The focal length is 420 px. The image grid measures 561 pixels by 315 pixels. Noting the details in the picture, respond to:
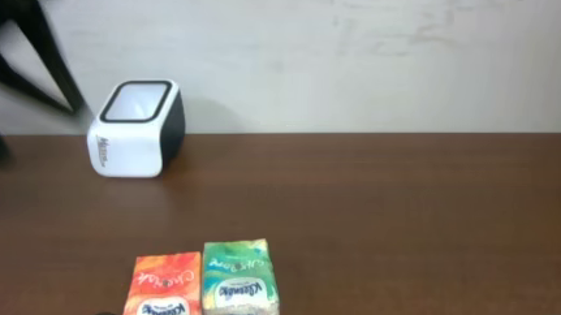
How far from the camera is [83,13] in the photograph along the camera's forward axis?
0.604 m

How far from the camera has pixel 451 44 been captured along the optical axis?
1.834 feet

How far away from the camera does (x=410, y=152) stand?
1.822 feet

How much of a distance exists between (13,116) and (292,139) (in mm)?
430

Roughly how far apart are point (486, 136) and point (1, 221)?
2.005 ft

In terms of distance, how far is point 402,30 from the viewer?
1.834 ft

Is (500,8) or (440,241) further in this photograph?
(500,8)

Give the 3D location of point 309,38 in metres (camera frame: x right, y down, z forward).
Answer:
(0.040, -0.160, 0.579)

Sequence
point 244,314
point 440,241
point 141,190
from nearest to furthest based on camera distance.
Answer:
point 244,314
point 440,241
point 141,190

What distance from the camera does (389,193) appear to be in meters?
0.466

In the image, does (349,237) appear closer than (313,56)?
Yes

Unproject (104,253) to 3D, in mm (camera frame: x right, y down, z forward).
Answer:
(-163, 90, 408)

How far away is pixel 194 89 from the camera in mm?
633

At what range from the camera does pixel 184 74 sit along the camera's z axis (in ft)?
2.049

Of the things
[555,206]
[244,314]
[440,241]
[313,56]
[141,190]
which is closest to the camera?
[244,314]

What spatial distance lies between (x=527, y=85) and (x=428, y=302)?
406 millimetres

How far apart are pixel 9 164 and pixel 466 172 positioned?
597mm

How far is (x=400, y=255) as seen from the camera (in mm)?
369

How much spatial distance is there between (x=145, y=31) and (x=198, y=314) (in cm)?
43.6

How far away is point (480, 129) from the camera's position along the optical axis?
605mm

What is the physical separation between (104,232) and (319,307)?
0.789 ft

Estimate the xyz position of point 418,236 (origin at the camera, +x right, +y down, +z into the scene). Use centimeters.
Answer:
(13.3, 7.6, 39.3)

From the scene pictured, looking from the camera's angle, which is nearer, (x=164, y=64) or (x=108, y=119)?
(x=108, y=119)
